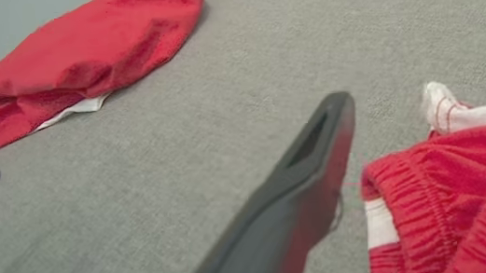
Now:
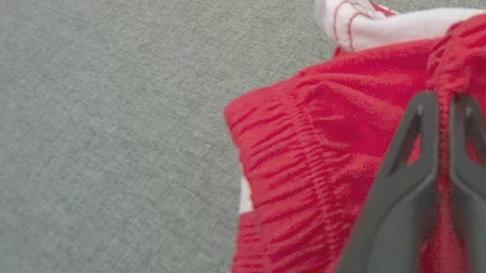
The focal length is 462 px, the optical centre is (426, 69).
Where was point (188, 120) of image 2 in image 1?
hidden
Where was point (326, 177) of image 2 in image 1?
[442, 208]
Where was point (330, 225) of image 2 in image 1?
[446, 241]
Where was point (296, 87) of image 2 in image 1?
[414, 152]
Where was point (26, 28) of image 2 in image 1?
[170, 122]
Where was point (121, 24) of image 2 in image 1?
[251, 119]
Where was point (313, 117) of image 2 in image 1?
[429, 171]
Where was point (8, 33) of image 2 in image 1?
[154, 126]
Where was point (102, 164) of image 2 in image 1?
hidden
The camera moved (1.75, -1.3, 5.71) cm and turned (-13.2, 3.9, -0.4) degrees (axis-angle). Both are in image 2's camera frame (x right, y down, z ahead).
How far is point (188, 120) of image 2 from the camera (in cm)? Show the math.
In image 1: hidden, so can't triangulate
Estimated depth ≈ 16.4 cm
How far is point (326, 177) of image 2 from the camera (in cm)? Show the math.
In image 1: (442, 208)
Lens distortion: small
Without the rotation = (442, 208) rotated by (13.2, -3.9, 0.4) degrees = (410, 98)
Shift in x = 410 - 326 = 84 px
Pixels from centre = 410 - 426 = -16 px
Depth = (focal length * move right - pixels from centre * move ahead) / shift = (462 * 1.75 - (-16) * 5.71) / 84 = (808.5 - (-91.36)) / 84 = 899.86 / 84 = 10.7 cm
